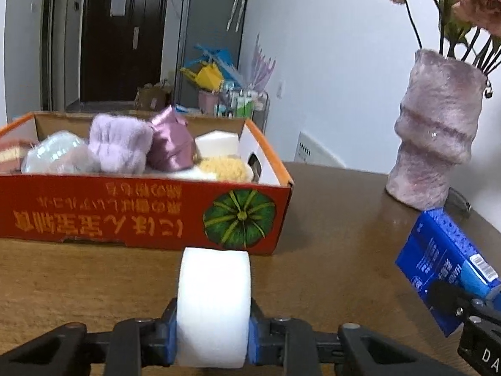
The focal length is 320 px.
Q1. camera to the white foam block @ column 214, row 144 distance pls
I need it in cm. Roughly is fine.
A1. Roughly 31 cm.

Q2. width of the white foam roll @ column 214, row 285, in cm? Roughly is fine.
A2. Roughly 3 cm.

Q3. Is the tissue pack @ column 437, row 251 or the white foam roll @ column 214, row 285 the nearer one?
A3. The white foam roll.

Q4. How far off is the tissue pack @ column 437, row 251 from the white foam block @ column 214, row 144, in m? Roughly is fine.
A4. Roughly 0.23 m.

